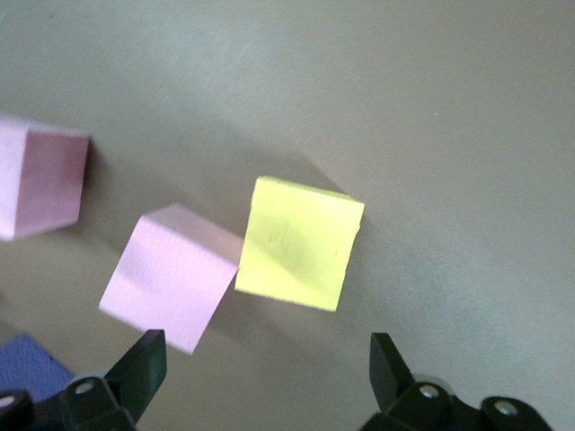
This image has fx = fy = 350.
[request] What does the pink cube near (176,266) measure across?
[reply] About 5.9 cm.
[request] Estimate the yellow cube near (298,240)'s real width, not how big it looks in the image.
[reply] 5.8 cm wide.
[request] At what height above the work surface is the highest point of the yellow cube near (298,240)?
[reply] Its top is 6.0 cm up.
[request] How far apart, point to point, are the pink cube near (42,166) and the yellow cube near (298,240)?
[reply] My estimate is 15.7 cm.
